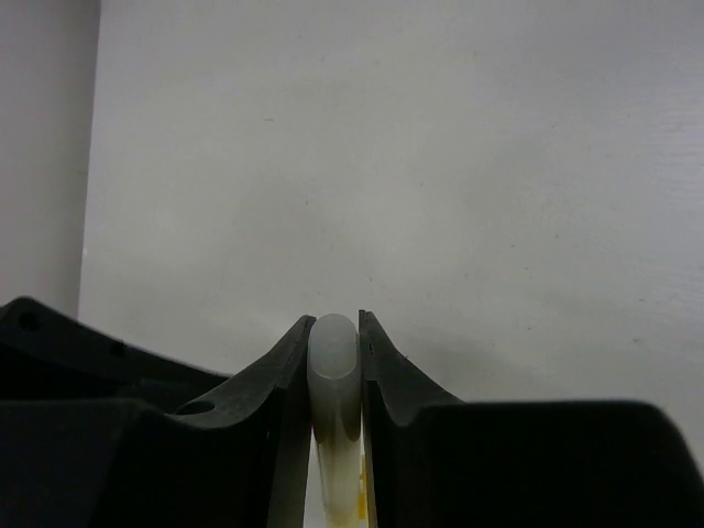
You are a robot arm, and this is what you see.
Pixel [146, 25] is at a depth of 19.1 inches.
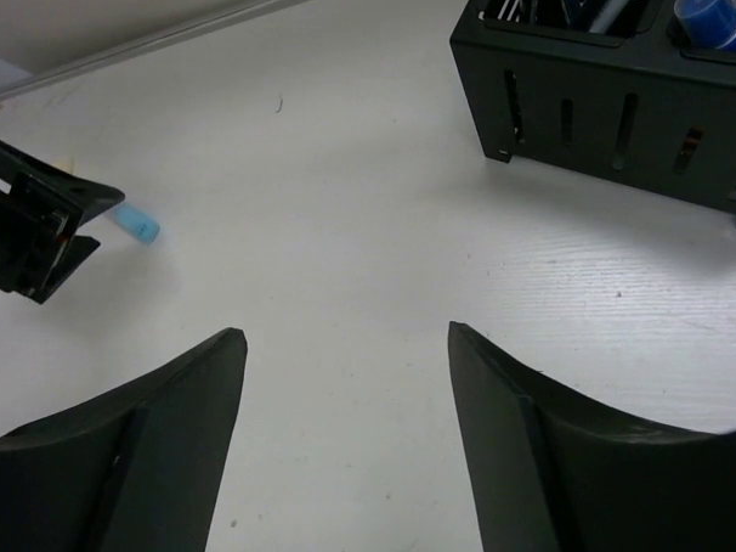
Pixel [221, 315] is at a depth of 16.6 inches.
